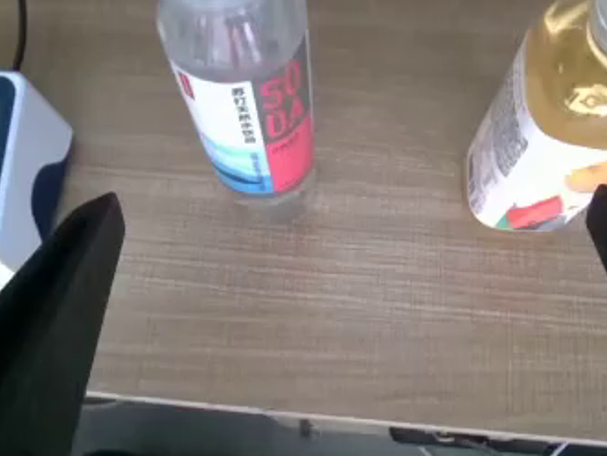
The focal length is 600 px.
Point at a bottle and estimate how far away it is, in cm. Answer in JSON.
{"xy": [230, 11], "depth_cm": 19.5}
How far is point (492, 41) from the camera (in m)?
0.403
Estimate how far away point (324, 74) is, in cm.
39.9
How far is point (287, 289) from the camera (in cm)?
34.8
